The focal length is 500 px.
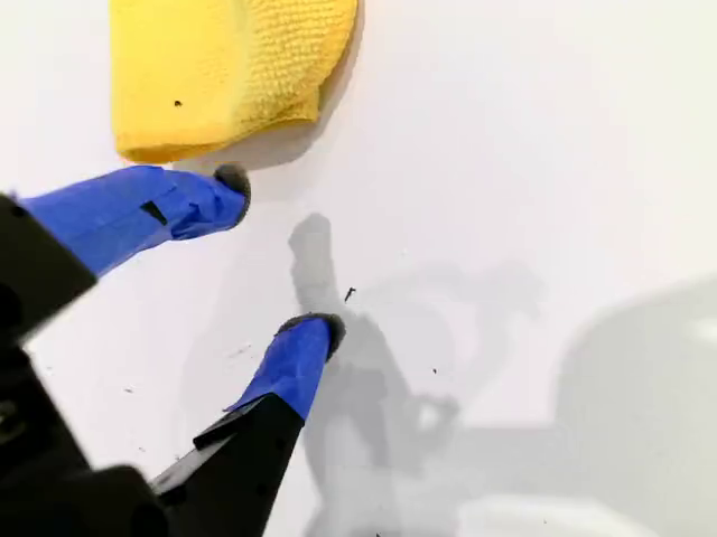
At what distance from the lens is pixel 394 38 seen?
0.17 m

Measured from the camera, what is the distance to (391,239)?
0.17 m

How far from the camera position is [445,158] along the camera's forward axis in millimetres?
161

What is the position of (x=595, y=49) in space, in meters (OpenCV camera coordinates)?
(0.061, -0.058, 0.134)

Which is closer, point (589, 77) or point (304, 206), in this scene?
point (589, 77)

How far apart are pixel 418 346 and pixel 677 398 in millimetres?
74

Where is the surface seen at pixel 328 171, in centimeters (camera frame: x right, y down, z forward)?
(-1.2, -3.5, 18.6)

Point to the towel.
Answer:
(224,67)

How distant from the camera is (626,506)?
0.14 m

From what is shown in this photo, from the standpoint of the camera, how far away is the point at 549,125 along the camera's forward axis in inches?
5.65

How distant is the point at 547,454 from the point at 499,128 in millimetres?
98

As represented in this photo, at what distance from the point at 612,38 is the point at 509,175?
1.69 inches

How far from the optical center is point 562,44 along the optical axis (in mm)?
139

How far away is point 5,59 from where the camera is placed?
1.137 feet

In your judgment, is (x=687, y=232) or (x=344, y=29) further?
(x=344, y=29)

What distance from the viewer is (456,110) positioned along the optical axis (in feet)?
0.52

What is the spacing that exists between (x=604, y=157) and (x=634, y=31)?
31 millimetres
